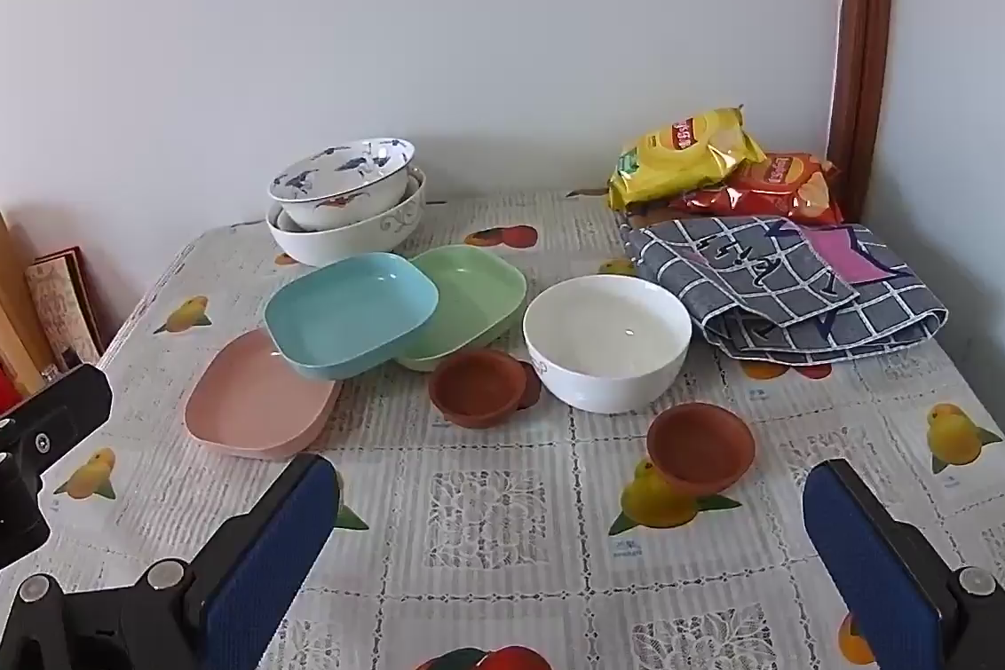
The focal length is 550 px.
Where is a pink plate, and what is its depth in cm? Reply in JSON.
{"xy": [248, 405], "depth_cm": 40.2}
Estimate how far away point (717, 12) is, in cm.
62.4
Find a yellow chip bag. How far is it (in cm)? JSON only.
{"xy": [692, 153], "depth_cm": 58.5}
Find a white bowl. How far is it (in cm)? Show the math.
Pixel: (607, 342)
Opposite edges: (526, 343), (688, 343)
Size in pixels = 688 - 526 = 162 px
Physical size ≈ 11.7 cm
Distance from the camera = focal length · physical size / size in pixels = 550 · 11.7 / 162 = 39.7 cm
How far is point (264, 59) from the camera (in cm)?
58.6
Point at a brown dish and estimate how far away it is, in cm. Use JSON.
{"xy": [701, 445], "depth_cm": 34.9}
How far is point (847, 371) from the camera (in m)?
0.422
